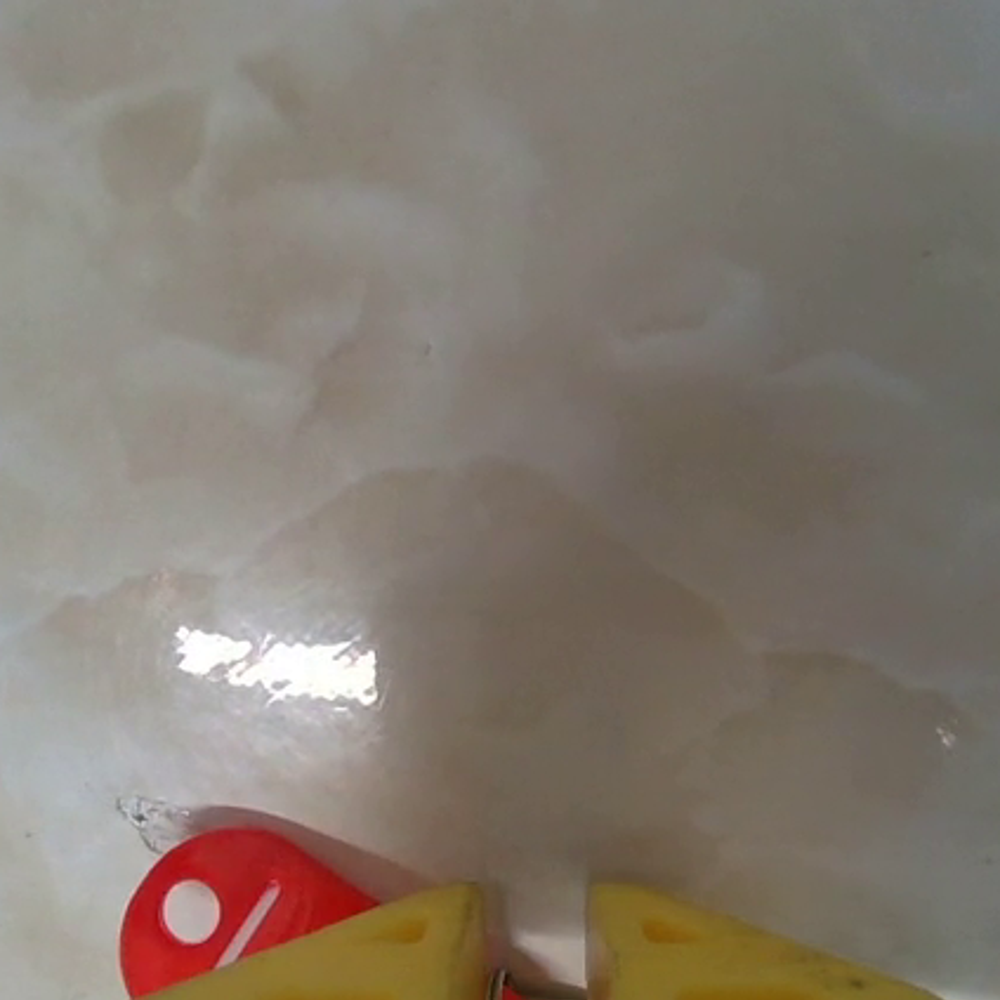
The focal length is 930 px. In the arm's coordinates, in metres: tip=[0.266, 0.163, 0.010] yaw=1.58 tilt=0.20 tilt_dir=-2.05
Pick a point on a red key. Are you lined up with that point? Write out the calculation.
Red key: at (225, 911)
Spot straight below the gripper: (541, 908)
Error right in the image ≈ -0.032 m
Error up in the image ≈ 0.000 m
Image right, in the arm's axes = (cos(yaw), sin(yaw)) = (cos(1.58), sin(1.58)) = (-0.009, 1.000)
Image up, in the arm's axes = (-sin(yaw), cos(yaw)) = (-1.000, -0.009)
Move = error right × image right + error up × image up = -0.032 × (-0.009, 1.000) + 0.000 × (-1.000, -0.009) = (0.000, -0.032) m
New position = tip + move = (0.266, 0.163) + (0.000, -0.032) = (0.266, 0.131) m
Distance to move = √(0.000² + (-0.032)²) = 0.032 m
Lined up (within 0.02 m)? 0.032 ≥ 0.02, so no
